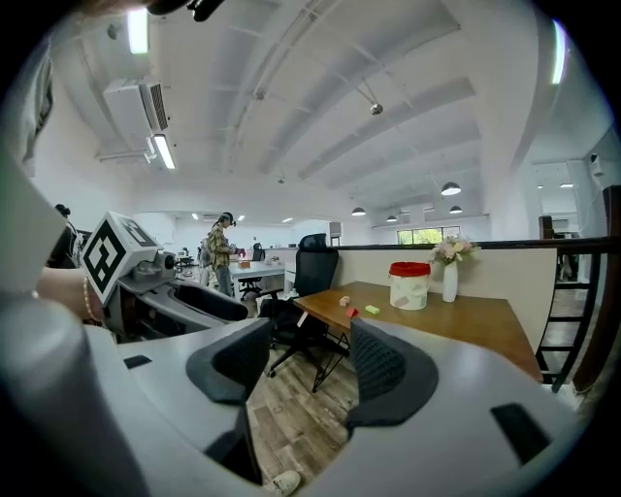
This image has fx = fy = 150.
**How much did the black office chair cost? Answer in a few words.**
Can't tell from the photo

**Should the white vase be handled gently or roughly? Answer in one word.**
Gently

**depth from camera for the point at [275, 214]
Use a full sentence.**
The camera sees the point at [275, 214] at a depth of 476 cm.

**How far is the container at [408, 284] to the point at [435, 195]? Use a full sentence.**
In the real scene, the container at [408, 284] and the point at [435, 195] are separated by 625 cm, point to point.

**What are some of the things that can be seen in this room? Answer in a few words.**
Desks, office chairs, a bucket, flowers, people, ceiling lights

